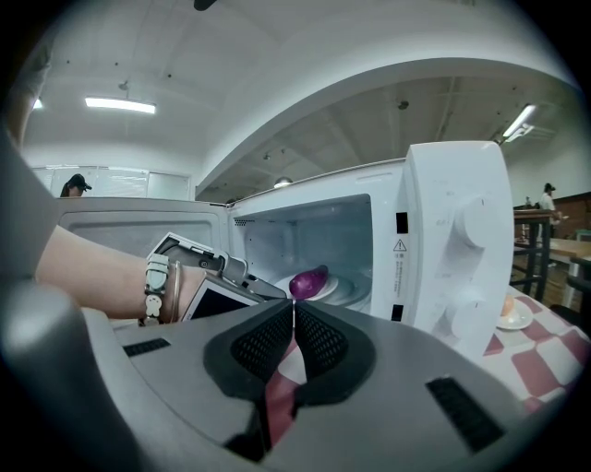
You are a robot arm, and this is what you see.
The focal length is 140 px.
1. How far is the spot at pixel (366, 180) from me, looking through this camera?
147 mm
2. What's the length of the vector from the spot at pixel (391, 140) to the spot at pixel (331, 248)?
3832 mm
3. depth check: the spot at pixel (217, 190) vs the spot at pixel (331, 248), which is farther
the spot at pixel (217, 190)
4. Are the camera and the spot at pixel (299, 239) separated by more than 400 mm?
yes
